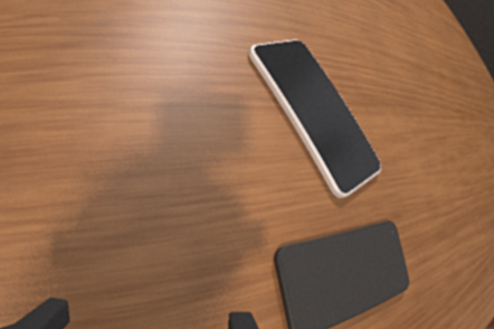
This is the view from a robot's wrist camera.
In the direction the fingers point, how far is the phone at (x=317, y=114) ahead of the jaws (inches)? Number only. 6.5
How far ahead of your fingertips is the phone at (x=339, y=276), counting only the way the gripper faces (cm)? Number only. 10.7
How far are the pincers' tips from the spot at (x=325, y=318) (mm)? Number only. 150
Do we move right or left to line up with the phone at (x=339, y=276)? right
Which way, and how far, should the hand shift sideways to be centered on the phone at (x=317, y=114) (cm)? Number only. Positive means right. 12.5
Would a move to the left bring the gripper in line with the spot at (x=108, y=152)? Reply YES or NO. YES
